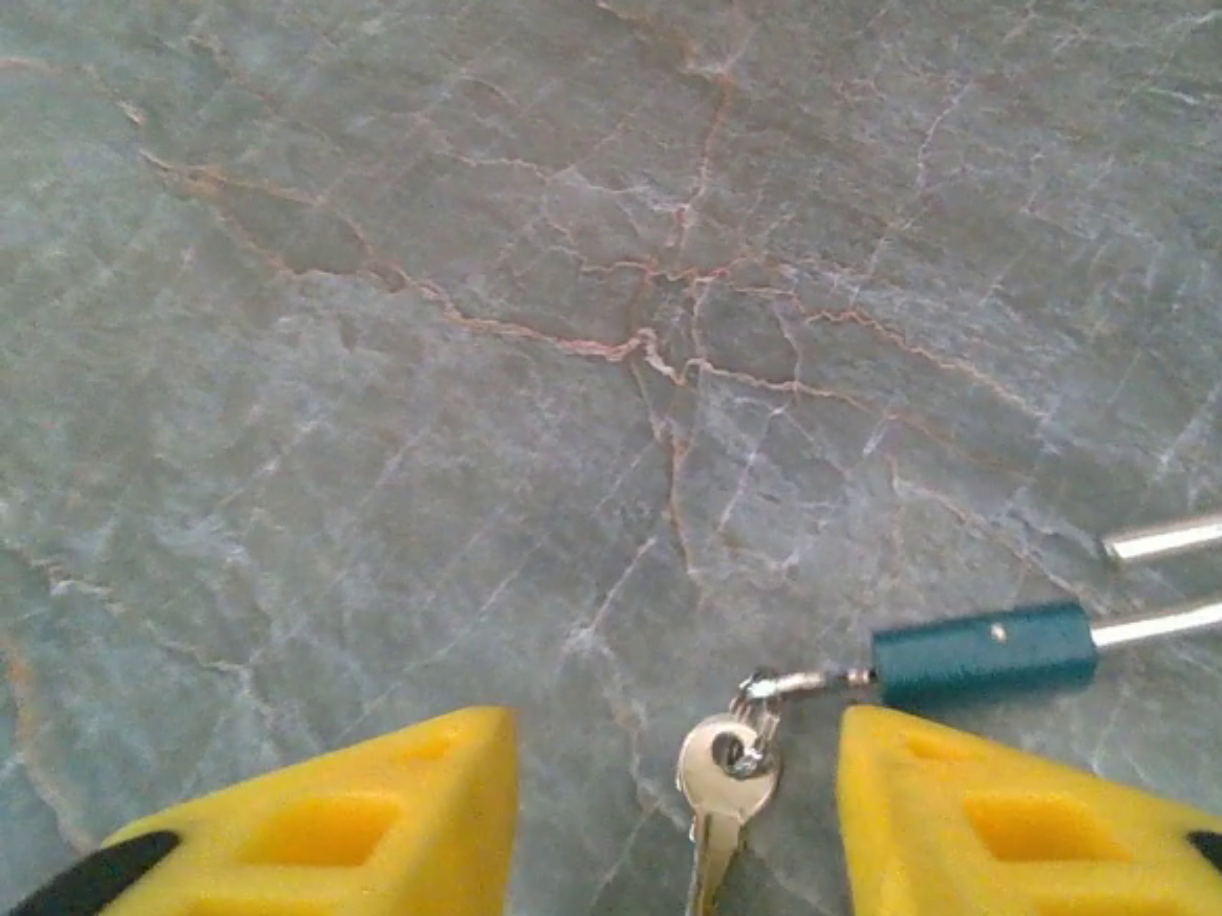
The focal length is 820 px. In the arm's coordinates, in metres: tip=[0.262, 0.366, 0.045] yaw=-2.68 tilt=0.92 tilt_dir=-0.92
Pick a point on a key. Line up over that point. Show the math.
Key: at (722, 778)
Going straight down, the gripper lands at: (725, 764)
Error right in the picture ≈ -0.001 m
Error up in the picture ≈ -0.002 m
Picture right, in the arm's axes = (cos(yaw), sin(yaw)) = (cos(-2.68), sin(-2.68)) = (-0.895, -0.445)
Picture up, in the arm's axes = (-sin(yaw), cos(yaw)) = (0.445, -0.895)
Move = error right × picture right + error up × picture up = -0.001 × (-0.895, -0.445) + (-0.002) × (0.445, -0.895) = (0.000, 0.002) m
New position = tip + move = (0.262, 0.366) + (0.000, 0.002) = (0.262, 0.368) m
Distance to move = √(0.000² + 0.002²) = 0.002 m
Lined up before moving (within 0.02 m)? 0.002 < 0.02, so yes
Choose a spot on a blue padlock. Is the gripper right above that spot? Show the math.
Blue padlock: at (982, 652)
Going straight down, the gripper lands at: (725, 764)
Error right in the picture ≈ 0.035 m
Error up in the picture ≈ 0.012 m
Picture right, in the arm's axes = (cos(yaw), sin(yaw)) = (cos(-2.68), sin(-2.68)) = (-0.895, -0.445)
Picture up, in the arm's axes = (-sin(yaw), cos(yaw)) = (0.445, -0.895)
Move = error right × picture right + error up × picture up = 0.035 × (-0.895, -0.445) + 0.012 × (0.445, -0.895) = (-0.026, -0.026) m
New position = tip + move = (0.262, 0.366) + (-0.026, -0.026) = (0.236, 0.340) m
Distance to move = √((-0.026)² + (-0.026)²) = 0.037 m
Lined up (within 0.02 m)? 0.037 ≥ 0.02, so no
